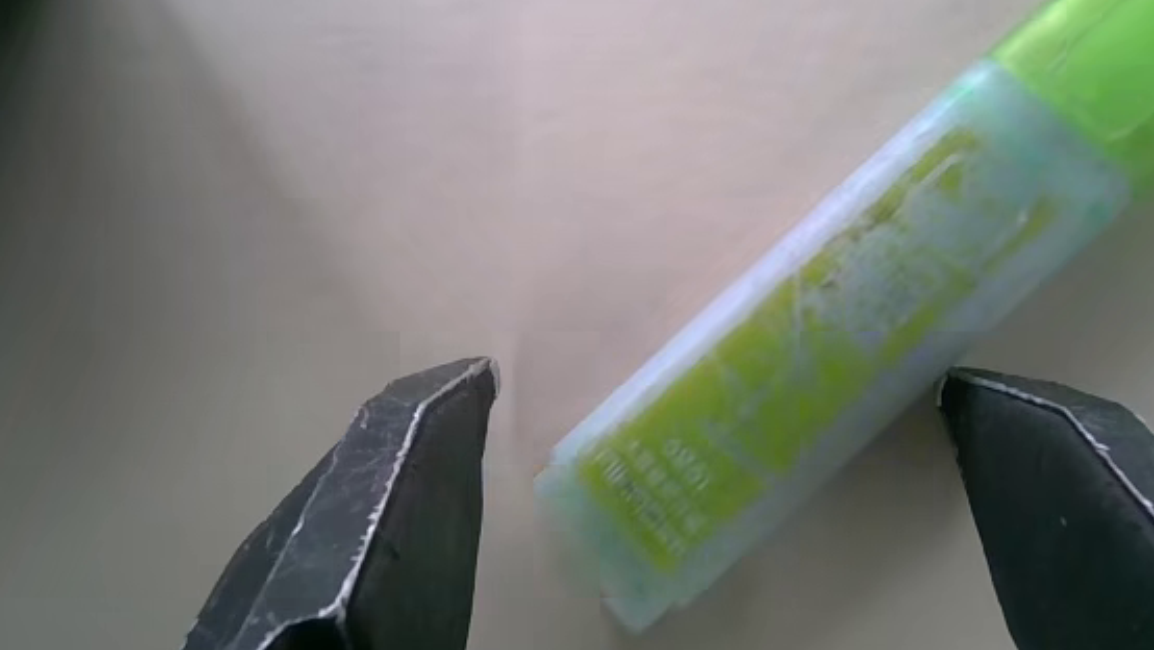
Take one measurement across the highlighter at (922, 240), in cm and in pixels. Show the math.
Physical size: about 2.2 cm
Endpoints: (860, 171), (994, 320)
Size in the image = sqrt((994 - 860)^2 + (320 - 171)^2) = 200 px
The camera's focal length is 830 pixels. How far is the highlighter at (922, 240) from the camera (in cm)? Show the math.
Distance = focal length * physical size / size in the image = 830 * 2.2 / 200 = 9.1 cm
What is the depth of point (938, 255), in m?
0.09
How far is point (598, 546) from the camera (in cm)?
9.3
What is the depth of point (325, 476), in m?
0.07
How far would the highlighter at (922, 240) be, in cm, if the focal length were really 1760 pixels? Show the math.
Distance = focal length * physical size / size in the image = 1760 * 2.2 / 200 = 19.4 cm
